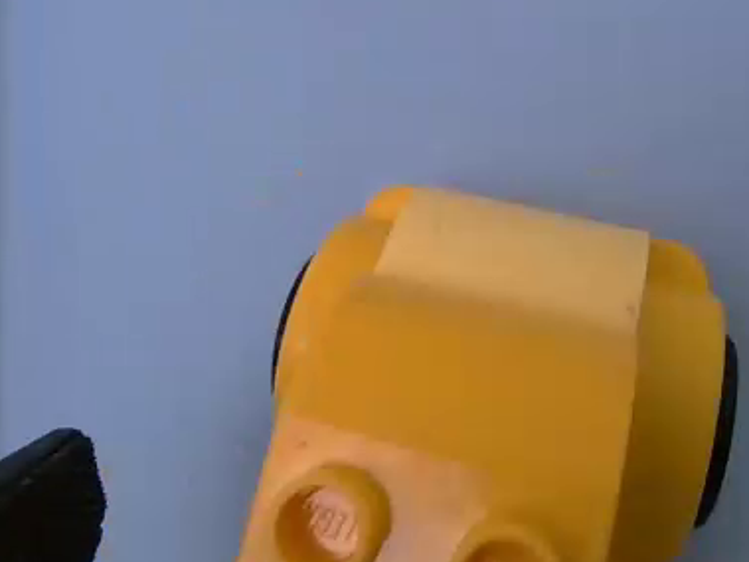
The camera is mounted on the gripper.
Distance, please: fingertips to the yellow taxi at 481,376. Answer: That's about 2.0 centimetres.
